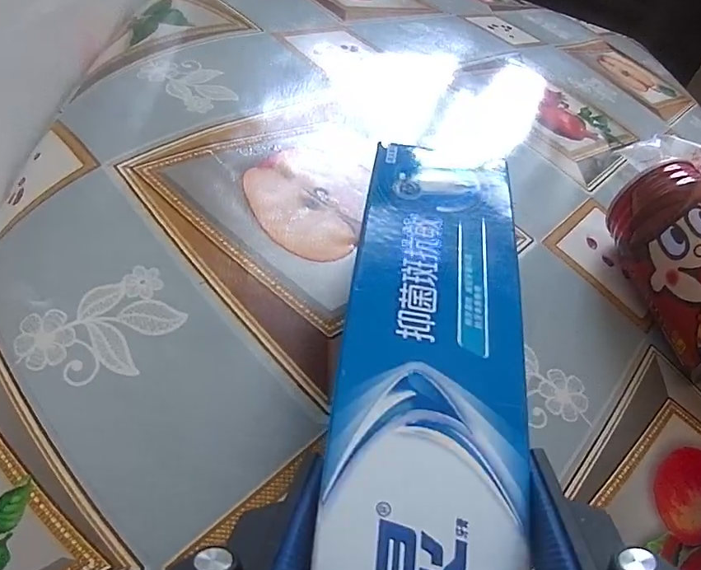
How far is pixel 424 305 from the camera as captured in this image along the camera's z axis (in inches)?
5.09

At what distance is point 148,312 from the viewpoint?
15.9 centimetres

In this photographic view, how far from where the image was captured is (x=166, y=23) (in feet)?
0.908

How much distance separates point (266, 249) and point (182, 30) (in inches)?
7.16

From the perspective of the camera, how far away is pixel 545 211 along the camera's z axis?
0.808 ft

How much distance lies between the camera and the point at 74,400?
0.135 m

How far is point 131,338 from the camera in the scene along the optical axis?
152 mm

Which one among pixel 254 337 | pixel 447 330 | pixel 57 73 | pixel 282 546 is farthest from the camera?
pixel 57 73

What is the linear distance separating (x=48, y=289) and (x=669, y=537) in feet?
0.800

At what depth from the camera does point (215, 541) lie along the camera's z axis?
122 mm

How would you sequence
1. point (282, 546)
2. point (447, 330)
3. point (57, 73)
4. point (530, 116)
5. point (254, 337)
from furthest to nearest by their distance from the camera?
point (530, 116) → point (57, 73) → point (254, 337) → point (447, 330) → point (282, 546)

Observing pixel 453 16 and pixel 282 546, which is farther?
pixel 453 16

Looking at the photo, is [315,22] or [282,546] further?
[315,22]

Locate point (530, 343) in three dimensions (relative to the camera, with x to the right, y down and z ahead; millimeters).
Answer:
(70, 22, 190)

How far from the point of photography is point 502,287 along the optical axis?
0.441 feet

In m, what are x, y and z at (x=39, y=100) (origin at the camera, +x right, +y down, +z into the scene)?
(-0.166, -0.101, 0.220)

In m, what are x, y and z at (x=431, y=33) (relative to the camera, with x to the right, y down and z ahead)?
(0.058, -0.202, 0.366)

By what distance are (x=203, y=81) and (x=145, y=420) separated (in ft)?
0.591

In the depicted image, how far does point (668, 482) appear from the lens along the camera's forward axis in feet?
0.527

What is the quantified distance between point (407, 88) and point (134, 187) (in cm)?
17.8

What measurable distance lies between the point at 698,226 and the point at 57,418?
248 millimetres

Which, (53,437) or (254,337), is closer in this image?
(53,437)
